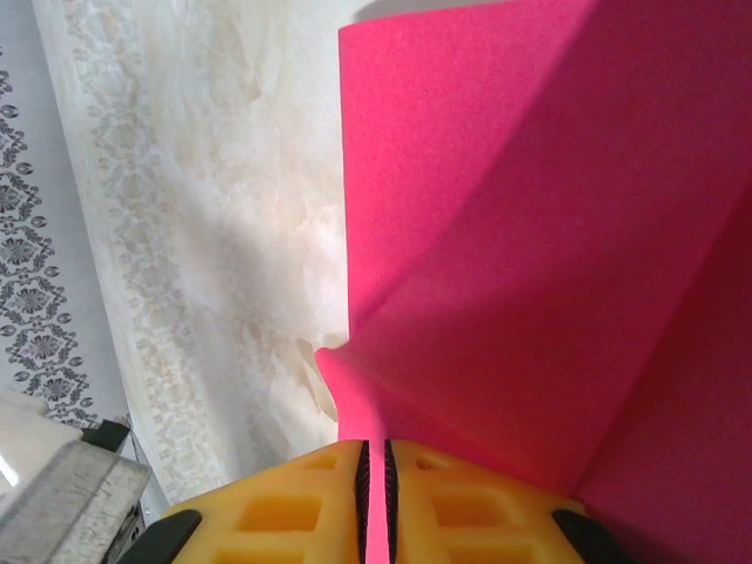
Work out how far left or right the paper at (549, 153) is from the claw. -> right 2.1 centimetres
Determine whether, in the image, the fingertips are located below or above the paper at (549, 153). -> below
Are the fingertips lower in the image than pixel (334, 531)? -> no
